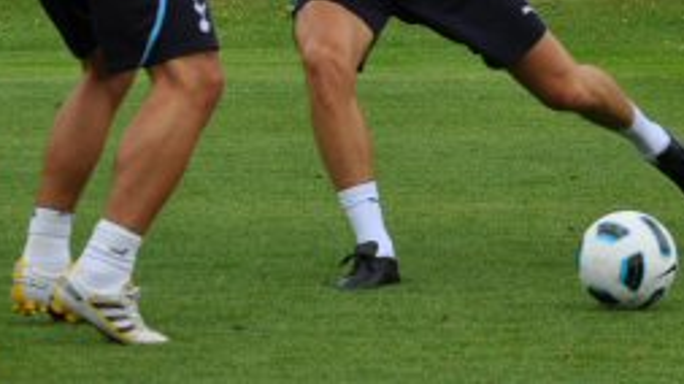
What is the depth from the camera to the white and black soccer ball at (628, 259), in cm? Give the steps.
Opposite edges: (576, 259), (680, 259)
True span across the view ≈ 28.2 cm
Span in the image = 680 − 576 = 104 px
Focal length ≈ 6160 px
Distance = focal length × true span ÷ span in the image = 6160 × 28.2 ÷ 104 = 1670.3 cm
